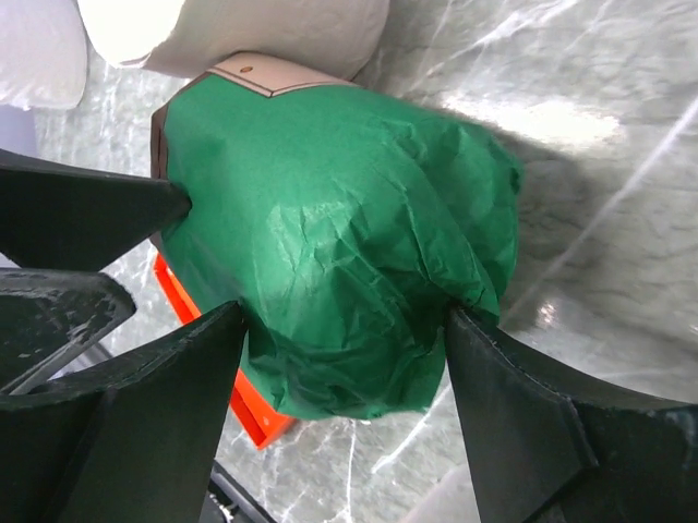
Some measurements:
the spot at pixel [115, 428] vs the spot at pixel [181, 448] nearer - The spot at pixel [115, 428]
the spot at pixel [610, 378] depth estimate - 0.17 m
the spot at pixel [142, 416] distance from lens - 0.08 m
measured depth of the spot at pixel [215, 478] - 0.38 m
